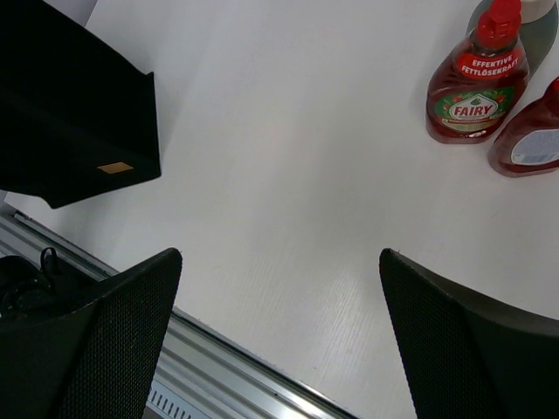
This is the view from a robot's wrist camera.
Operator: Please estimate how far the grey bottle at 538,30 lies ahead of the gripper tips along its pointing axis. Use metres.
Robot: 0.244m
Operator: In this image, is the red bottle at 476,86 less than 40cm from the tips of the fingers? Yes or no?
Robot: yes
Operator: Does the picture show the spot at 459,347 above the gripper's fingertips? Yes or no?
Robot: no
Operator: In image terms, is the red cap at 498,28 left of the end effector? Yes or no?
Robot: no
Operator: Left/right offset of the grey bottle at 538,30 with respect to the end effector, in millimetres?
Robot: right by 235mm
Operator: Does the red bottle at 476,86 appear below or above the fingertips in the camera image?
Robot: above
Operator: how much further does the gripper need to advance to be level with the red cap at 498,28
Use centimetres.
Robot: 18.5cm
